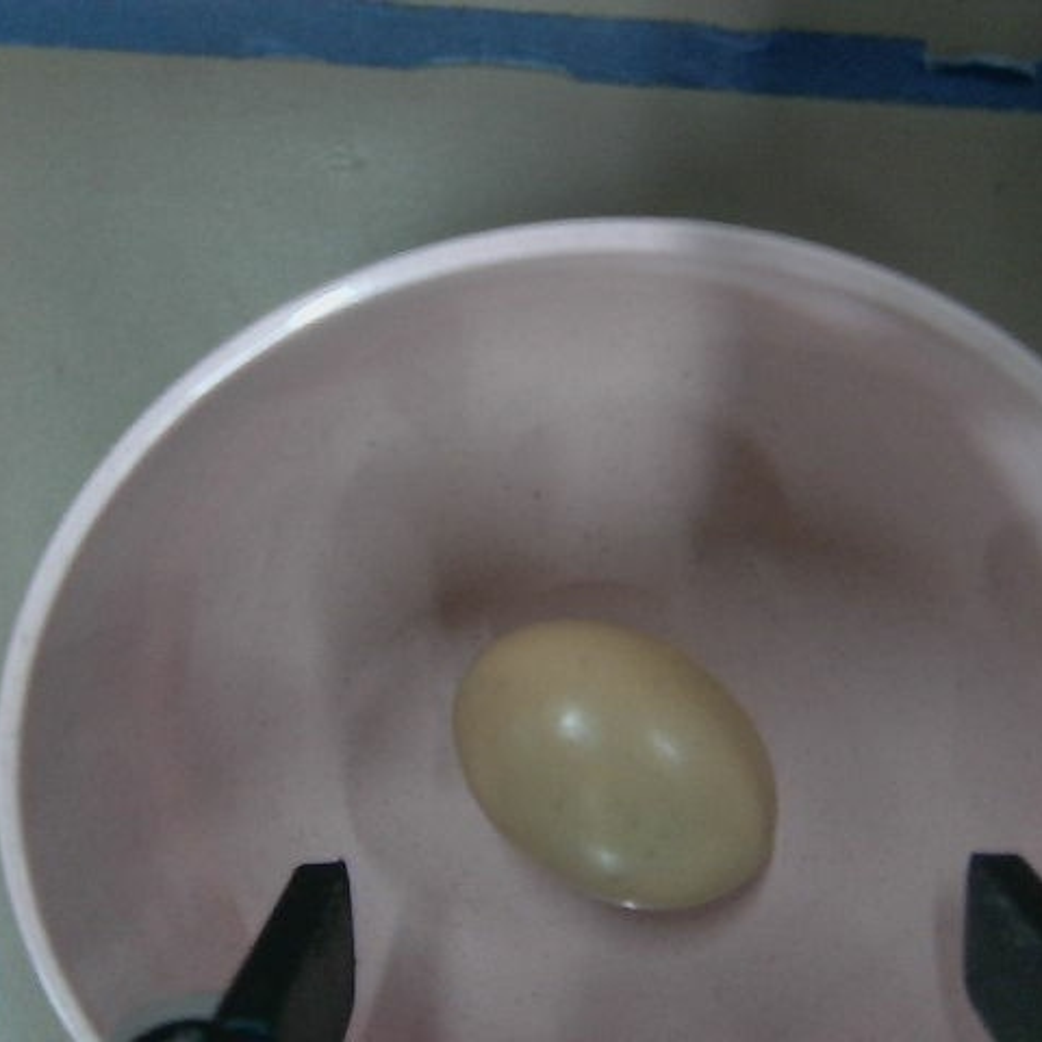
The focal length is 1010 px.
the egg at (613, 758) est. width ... 0.040 meters
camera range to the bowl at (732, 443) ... 0.168 meters
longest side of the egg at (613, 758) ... 0.057 meters
